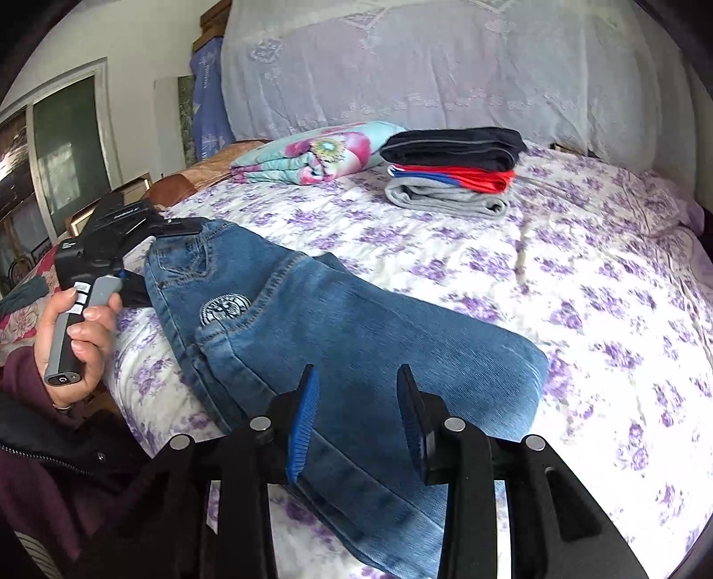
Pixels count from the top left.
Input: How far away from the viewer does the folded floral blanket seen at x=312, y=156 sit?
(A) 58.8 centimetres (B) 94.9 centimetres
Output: A
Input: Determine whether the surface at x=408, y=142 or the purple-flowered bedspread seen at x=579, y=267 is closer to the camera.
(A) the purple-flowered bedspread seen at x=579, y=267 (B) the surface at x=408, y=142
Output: A
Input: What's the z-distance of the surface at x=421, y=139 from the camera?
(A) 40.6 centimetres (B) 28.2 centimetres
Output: A
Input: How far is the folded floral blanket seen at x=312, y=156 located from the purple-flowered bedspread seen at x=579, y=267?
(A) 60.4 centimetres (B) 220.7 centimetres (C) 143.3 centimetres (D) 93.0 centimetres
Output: A
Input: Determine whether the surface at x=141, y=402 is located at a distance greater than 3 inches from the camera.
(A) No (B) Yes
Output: B
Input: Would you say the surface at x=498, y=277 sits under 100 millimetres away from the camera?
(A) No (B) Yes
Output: A
